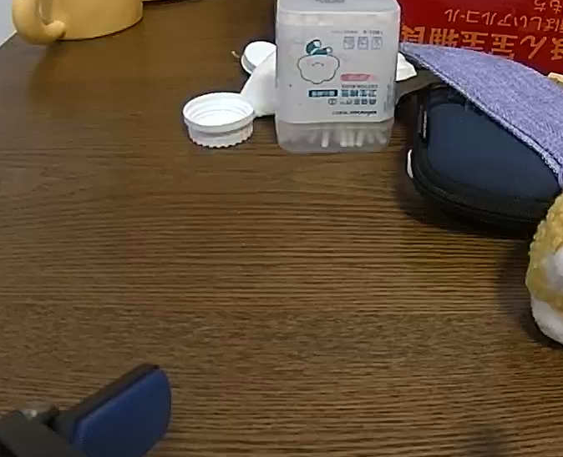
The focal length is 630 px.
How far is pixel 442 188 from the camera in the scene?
0.259 meters

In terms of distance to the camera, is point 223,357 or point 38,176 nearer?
point 223,357

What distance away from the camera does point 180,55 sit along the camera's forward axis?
45.6 cm

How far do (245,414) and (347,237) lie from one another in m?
0.103

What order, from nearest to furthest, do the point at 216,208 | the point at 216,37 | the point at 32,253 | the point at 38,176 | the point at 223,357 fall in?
the point at 223,357
the point at 32,253
the point at 216,208
the point at 38,176
the point at 216,37

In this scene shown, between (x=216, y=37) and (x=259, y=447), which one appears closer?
(x=259, y=447)

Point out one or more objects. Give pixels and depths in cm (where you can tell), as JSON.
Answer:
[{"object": "open red cardboard box", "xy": [482, 16], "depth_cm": 39.4}, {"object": "clear cotton-swab box", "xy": [338, 69]}, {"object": "navy pouch", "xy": [482, 166], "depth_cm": 26.4}, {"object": "wooden table", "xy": [206, 273], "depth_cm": 26.1}, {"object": "white lid", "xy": [220, 118], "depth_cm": 33.6}, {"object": "purple cloth", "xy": [515, 107], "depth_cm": 30.1}]

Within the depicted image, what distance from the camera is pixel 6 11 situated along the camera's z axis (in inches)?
33.83

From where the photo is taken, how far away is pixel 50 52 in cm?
48.2

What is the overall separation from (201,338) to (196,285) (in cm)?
2.9

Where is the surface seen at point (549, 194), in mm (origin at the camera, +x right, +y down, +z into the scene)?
(119, -15, 258)

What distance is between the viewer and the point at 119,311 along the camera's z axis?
0.244 metres

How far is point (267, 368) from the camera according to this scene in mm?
220

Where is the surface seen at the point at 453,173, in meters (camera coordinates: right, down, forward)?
(0.073, -0.024, 0.259)

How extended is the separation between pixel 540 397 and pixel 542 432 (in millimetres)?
15

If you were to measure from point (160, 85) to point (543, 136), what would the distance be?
0.833ft

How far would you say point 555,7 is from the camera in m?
0.383

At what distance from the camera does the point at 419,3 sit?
39.4cm
